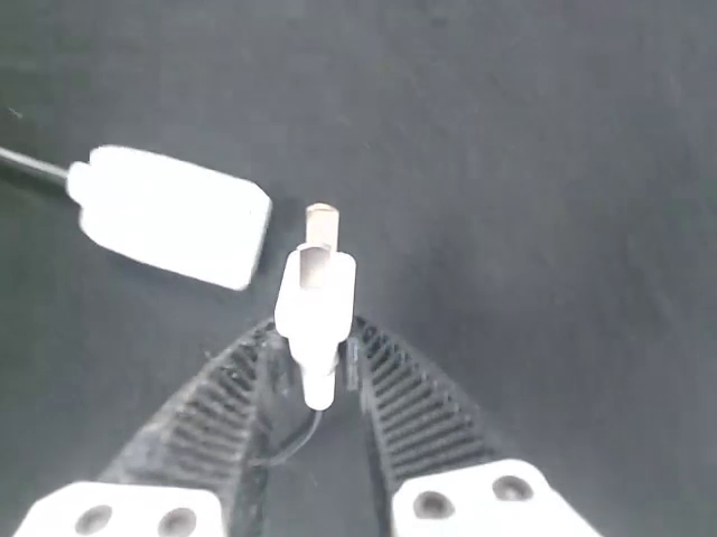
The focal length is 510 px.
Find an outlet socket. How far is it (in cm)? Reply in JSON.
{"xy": [167, 228], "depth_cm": 15.2}
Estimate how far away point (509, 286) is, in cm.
18.5
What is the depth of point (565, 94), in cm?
18.2
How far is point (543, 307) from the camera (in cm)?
18.7
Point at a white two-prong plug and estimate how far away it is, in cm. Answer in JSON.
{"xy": [317, 293], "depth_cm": 11.6}
